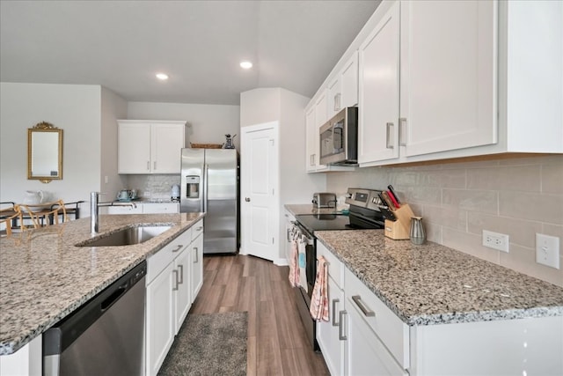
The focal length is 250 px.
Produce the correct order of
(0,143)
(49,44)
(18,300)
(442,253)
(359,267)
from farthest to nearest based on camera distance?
(0,143) → (49,44) → (442,253) → (359,267) → (18,300)

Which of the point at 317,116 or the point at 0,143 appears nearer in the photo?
the point at 317,116

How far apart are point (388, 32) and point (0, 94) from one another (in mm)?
5573

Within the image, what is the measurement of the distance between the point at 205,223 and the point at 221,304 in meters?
1.78

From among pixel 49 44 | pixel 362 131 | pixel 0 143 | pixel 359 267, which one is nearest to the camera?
pixel 359 267

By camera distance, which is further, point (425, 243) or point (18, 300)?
point (425, 243)

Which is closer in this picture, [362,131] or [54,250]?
[54,250]

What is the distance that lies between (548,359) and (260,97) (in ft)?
12.7

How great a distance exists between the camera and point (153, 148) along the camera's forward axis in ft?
14.5

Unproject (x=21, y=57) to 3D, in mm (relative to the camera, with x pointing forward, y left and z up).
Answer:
(3182, 3311, 1658)

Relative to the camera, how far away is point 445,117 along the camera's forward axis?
36.5 inches

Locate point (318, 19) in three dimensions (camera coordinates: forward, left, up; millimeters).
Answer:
(2131, -319, 1433)

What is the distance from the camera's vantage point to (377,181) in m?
2.11

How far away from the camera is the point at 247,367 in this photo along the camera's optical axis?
64.2 inches

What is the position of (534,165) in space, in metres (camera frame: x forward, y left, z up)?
(0.90, -0.91, 0.08)

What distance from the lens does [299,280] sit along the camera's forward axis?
6.98ft

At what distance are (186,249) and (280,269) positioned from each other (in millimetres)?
1684

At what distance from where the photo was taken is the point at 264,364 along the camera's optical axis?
5.42 ft

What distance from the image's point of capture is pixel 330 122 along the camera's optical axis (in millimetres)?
2131

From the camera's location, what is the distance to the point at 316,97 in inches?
116

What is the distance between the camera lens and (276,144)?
12.2 ft

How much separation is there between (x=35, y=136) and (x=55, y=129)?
33 centimetres

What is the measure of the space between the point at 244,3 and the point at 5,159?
451cm
